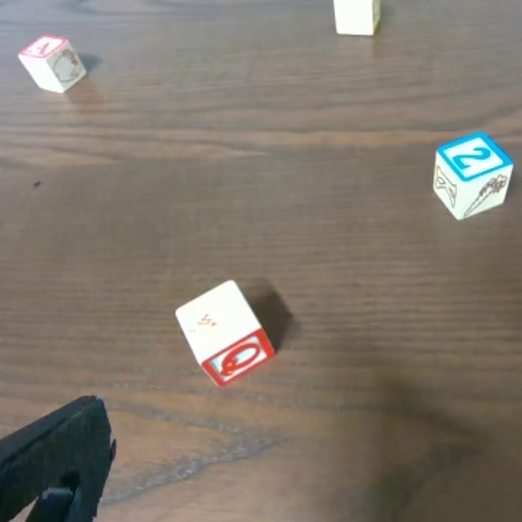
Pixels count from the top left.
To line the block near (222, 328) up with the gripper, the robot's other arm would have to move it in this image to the right.
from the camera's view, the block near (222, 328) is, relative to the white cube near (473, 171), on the left.
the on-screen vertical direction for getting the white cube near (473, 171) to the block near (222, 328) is down
